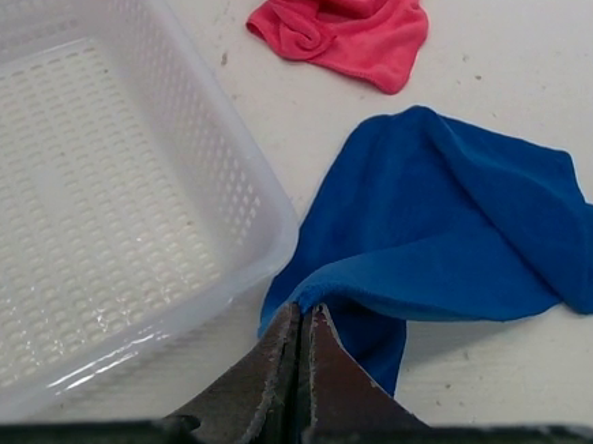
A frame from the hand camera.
How do the spot at (464, 33) and the spot at (383, 365) compare, which is closer to the camera? spot at (383, 365)
What's the z-distance of the white slotted basket at (211, 150) from the camera? Give it in m. Number only. 0.386
Which one is more in the foreground, the spot at (146, 256) or the spot at (218, 394)? spot at (218, 394)
Say whether the spot at (220, 426) is located less than 0.04 m from the camera that shot this. nope
How far apart, point to point, are the spot at (220, 426) and the white slotted basket at (211, 150)? Give it in m. Number only. 0.329
From this vantage point, how far off is the spot at (156, 191)? Give it in m. Number only. 0.444
Distance of the spot at (86, 237) from the lens? Give it in m. Number only. 0.423
